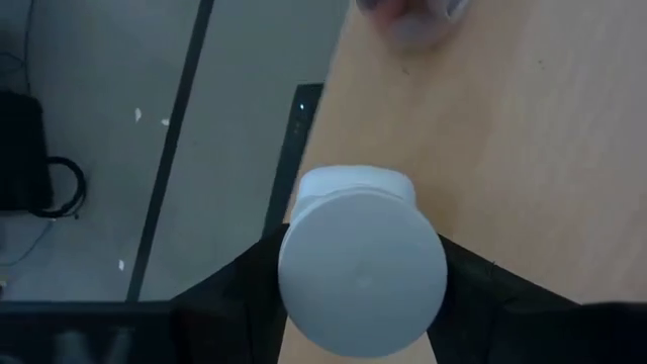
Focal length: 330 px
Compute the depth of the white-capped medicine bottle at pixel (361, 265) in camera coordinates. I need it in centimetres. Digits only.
7.5
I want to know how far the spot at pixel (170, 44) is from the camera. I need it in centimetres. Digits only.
139.3
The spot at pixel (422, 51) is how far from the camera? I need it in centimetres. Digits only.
14.1
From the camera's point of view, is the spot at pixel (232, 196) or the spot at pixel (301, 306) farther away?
spot at pixel (232, 196)
